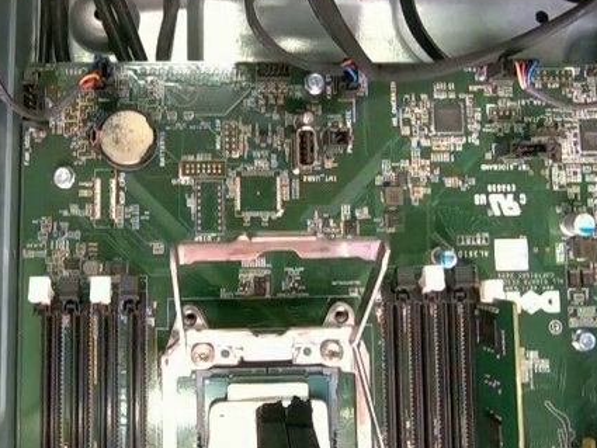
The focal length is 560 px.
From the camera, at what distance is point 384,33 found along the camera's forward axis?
9.16 inches

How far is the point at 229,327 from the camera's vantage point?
0.206m

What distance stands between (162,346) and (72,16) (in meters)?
0.138

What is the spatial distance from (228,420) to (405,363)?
0.222 feet

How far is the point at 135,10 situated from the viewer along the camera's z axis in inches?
8.72

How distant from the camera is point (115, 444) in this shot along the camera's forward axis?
197mm

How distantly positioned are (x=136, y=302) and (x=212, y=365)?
0.036 meters

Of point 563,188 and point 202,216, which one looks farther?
point 563,188

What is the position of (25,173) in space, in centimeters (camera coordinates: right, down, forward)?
(-10.1, -1.9, 19.7)

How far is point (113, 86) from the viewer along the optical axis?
19.6 centimetres

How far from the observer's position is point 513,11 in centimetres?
24.1

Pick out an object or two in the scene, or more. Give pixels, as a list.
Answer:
- cpu cover [277,250]

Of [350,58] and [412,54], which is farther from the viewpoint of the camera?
[412,54]

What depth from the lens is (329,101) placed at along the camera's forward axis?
0.702ft

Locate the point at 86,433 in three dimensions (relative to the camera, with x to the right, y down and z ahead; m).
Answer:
(-0.076, 0.075, 0.195)

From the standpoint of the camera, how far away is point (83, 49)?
217 millimetres

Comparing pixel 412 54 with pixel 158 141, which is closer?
pixel 158 141

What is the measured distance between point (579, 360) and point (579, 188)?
0.065m
